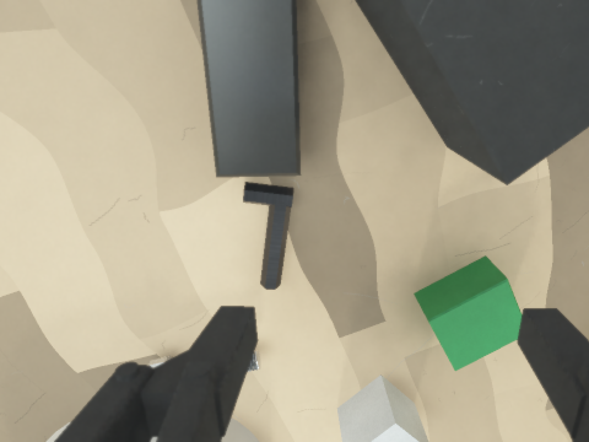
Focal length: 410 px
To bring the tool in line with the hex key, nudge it left.
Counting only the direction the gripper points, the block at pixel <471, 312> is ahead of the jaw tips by forty-three millimetres.
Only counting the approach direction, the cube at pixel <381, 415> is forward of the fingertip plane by forty millimetres.
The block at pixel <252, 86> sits seventy-eight millimetres from the gripper's fingertips.
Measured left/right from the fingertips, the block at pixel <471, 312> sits thirty-eight millimetres to the right.
